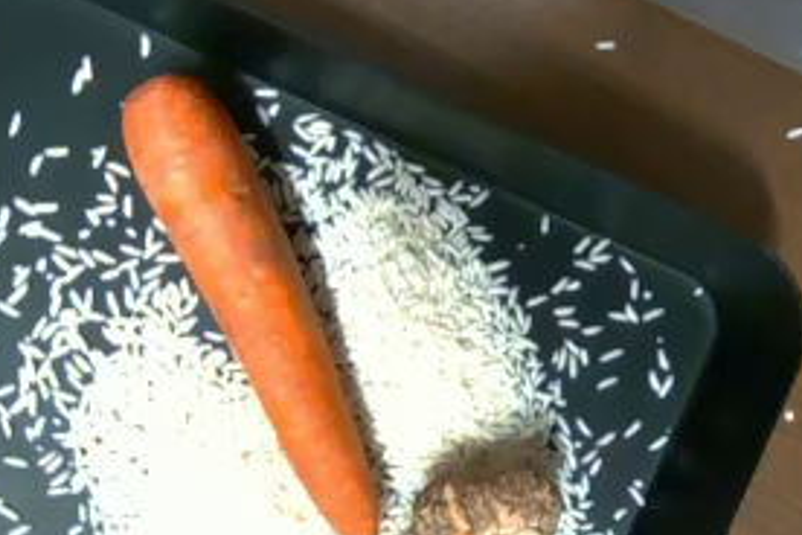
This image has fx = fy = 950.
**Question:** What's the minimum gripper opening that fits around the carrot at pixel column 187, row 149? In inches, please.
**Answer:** around 0.9 inches

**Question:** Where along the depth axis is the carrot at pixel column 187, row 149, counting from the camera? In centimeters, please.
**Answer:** around 24.0 centimeters

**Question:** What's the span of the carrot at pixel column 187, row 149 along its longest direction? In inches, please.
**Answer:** around 5.0 inches

